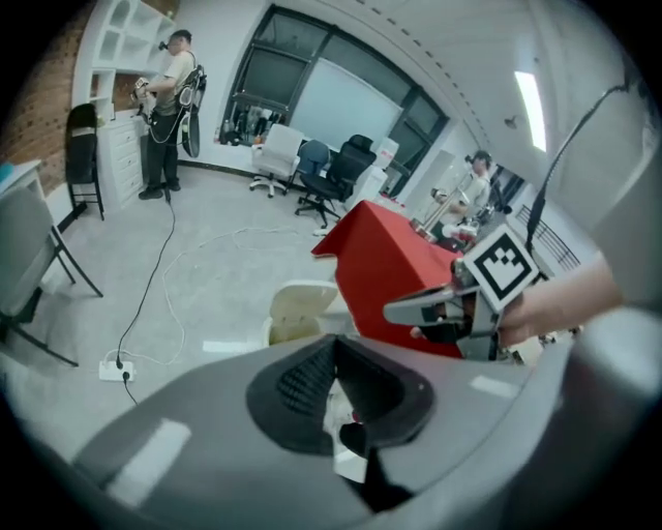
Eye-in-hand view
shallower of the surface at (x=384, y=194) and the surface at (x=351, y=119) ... The surface at (x=351, y=119).
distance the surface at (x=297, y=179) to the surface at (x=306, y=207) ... 2.6 feet.
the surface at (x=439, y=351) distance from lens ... 0.8 feet.
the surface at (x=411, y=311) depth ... 0.6 feet.
